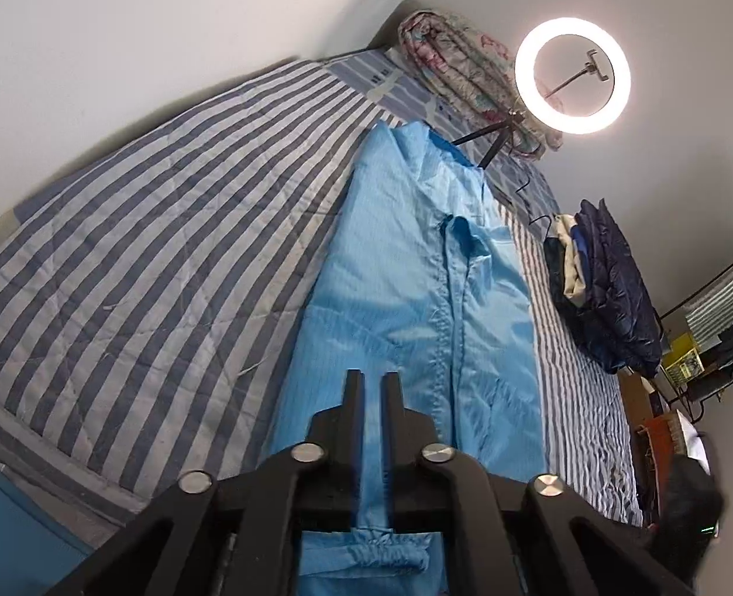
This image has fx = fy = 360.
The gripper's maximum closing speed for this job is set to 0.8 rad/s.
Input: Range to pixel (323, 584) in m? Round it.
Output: About 0.17 meters from the camera.
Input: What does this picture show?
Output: It shows a black gripper held over a light blue garment laid out on a striped bed cover.
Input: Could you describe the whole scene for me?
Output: A light blue garment is spread out on a bed with a striped cover, and a black two-fingered gripper reaches in from the bottom of the view. Behind it are a lit ring light on a stand and a rolled or folded floral quilt. A pile of dark and light clothing sits on the right side of the bed, with some clutter beyond it.
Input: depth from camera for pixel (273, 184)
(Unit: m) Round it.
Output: Around 0.36 meters.
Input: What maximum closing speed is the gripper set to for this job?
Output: The maximum closing speed is set to 0.8 rad/s.
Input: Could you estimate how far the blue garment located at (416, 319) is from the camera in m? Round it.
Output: 0.36 meters from the camera.
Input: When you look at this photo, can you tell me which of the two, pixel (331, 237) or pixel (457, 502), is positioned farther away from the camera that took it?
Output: Pixel (331, 237) is further.
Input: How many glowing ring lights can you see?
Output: Just one.
